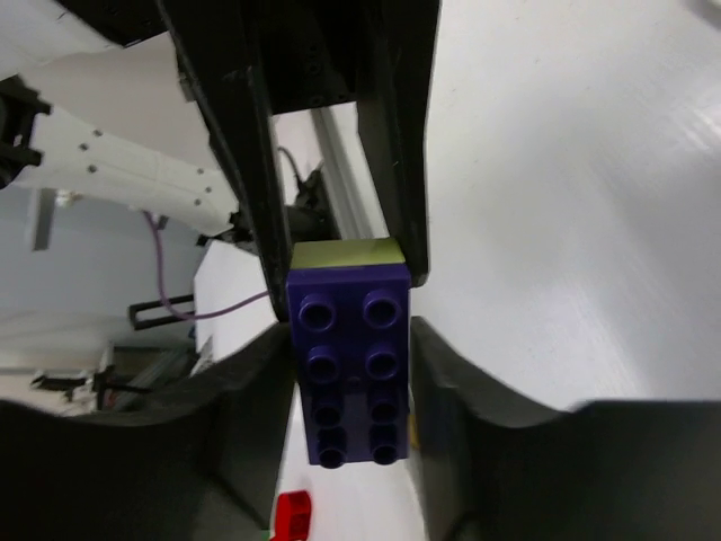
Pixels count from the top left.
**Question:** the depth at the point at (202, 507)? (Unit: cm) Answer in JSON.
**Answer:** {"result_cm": 7.0}

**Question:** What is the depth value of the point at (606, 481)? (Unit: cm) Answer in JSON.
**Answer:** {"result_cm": 3.1}

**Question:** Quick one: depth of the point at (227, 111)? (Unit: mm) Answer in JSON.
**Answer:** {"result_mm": 106}

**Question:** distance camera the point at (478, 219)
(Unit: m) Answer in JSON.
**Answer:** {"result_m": 0.395}

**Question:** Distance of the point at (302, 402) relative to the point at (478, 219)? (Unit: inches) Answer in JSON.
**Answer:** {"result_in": 11.9}

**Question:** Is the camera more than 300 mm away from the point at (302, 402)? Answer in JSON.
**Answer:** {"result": false}

